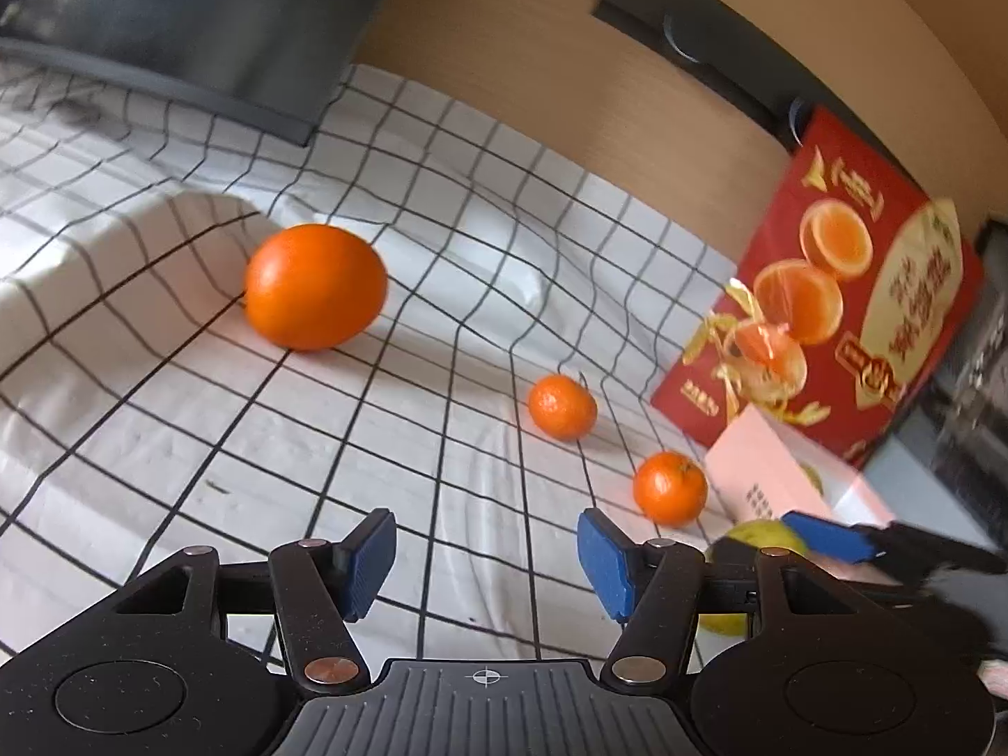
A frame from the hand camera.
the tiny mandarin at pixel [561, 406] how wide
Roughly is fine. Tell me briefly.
About 5cm, judging by the image.
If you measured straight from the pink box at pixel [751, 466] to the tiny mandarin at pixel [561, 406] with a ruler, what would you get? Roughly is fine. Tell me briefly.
Close to 18cm.
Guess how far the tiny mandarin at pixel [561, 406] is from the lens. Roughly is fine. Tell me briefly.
Roughly 33cm.
